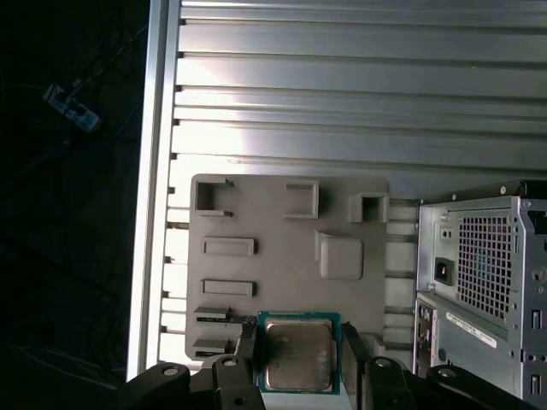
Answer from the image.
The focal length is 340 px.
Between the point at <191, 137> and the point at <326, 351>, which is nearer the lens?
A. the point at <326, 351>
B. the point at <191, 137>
A
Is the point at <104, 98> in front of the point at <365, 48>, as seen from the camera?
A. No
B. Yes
A
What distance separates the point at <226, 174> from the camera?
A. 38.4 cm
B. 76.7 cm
A
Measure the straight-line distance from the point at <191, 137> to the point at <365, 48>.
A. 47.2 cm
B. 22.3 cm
B
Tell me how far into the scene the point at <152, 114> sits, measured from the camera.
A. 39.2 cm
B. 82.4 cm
A
